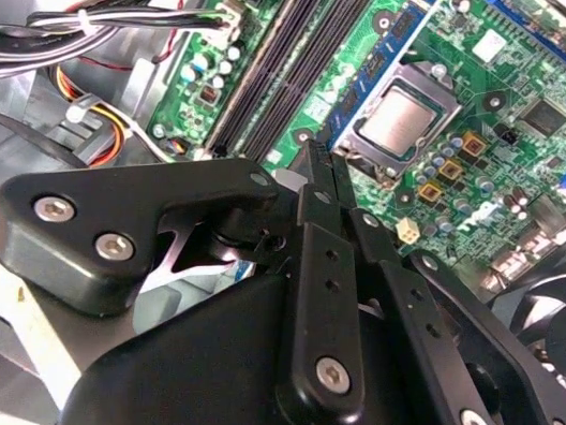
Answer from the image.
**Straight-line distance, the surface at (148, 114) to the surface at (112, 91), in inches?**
I get 1.1 in.

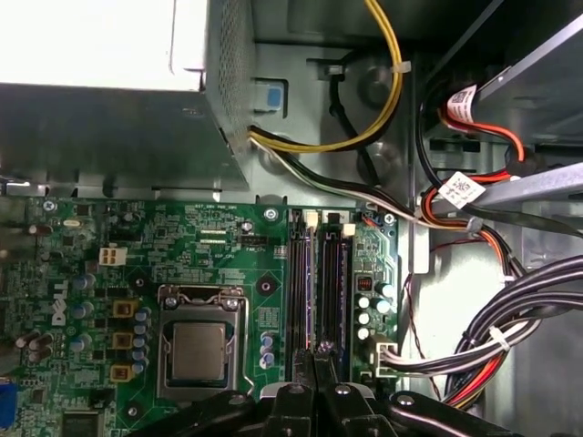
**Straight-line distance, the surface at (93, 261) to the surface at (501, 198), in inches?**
I get 8.4 in.

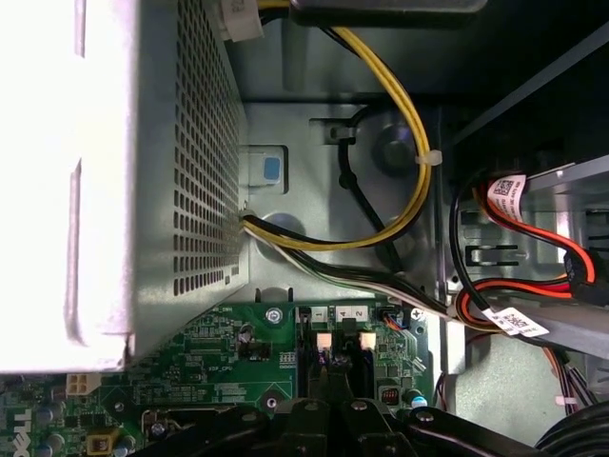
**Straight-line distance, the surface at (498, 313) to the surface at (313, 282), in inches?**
I get 3.9 in.

